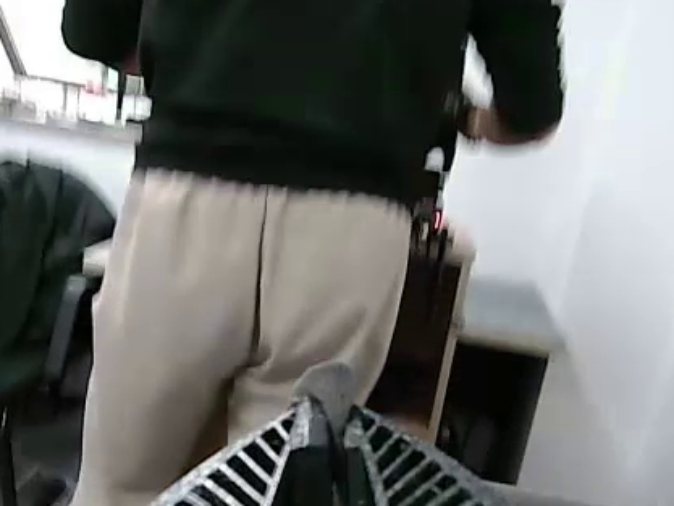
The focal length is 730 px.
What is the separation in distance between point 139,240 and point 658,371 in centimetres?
125.7

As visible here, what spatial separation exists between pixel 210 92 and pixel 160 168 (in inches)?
3.79

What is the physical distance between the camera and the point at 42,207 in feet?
5.78

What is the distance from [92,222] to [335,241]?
115.9 centimetres

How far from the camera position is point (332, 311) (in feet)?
2.57

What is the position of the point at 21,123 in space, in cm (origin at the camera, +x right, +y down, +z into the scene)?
(-86.9, -35.5, 209.6)

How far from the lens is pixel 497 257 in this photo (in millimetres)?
1909

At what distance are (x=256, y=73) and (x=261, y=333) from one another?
0.27m

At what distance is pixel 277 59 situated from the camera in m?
0.73

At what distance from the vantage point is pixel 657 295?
5.333 ft

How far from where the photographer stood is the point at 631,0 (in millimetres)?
1791

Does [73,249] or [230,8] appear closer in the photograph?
[230,8]

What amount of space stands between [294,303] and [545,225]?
125.6 cm

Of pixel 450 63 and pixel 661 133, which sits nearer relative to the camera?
pixel 450 63

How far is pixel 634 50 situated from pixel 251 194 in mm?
1403

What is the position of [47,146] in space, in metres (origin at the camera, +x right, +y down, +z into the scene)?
(-0.798, -0.293, 2.091)

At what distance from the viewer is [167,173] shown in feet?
2.50

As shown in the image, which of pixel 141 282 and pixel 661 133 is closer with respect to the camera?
pixel 141 282

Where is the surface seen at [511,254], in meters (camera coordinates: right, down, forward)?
(0.455, 0.004, 1.904)

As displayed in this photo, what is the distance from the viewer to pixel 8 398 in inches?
59.97

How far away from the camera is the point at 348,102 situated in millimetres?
746
